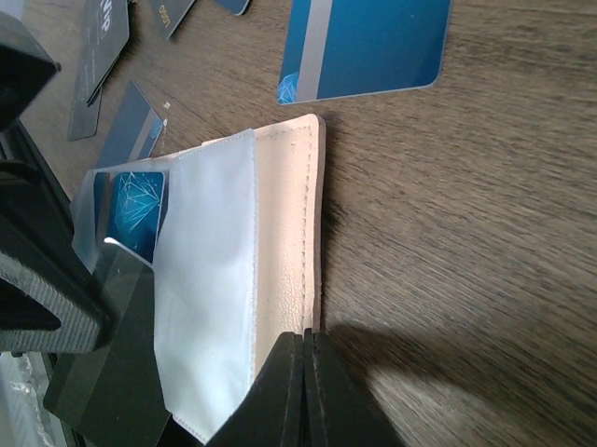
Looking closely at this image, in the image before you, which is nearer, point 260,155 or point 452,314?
point 452,314

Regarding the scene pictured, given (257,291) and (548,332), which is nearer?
(548,332)

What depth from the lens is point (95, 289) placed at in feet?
0.474

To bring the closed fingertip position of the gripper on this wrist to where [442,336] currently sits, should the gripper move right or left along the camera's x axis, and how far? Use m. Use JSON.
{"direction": "right", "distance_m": 0.030}

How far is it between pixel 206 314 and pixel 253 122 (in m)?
0.069

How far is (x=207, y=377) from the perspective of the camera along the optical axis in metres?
0.122

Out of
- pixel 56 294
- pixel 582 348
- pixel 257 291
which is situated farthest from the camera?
pixel 56 294

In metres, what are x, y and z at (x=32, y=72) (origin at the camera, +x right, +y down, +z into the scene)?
(-0.104, -0.060, 0.142)

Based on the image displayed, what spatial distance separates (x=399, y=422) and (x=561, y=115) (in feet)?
0.237

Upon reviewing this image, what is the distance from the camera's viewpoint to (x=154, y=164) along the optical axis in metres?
0.164

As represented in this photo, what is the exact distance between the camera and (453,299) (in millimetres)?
77

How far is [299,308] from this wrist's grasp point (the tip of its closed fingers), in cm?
1.3

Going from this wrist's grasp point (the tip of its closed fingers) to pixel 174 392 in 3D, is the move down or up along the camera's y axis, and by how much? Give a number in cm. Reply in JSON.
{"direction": "down", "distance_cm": 2.8}

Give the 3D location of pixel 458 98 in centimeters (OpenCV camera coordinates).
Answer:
(3.6, -2.8, 8.1)

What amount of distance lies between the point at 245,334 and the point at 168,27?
148mm

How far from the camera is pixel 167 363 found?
5.40 inches

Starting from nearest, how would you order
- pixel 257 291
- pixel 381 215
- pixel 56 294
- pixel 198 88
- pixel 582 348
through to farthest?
pixel 582 348 < pixel 381 215 < pixel 257 291 < pixel 56 294 < pixel 198 88

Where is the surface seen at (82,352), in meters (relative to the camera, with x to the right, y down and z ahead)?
(-0.083, 0.050, 0.139)

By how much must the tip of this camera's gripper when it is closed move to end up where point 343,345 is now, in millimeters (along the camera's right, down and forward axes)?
(11, -3, -1)

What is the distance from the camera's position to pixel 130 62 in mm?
204

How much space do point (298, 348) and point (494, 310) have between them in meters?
0.042

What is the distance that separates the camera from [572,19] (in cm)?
6.8

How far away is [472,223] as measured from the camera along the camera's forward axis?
3.01 inches

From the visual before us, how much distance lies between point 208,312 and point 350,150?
72mm

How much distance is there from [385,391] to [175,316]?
0.083 meters

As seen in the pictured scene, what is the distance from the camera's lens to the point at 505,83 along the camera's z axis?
0.246ft

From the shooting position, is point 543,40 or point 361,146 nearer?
point 543,40
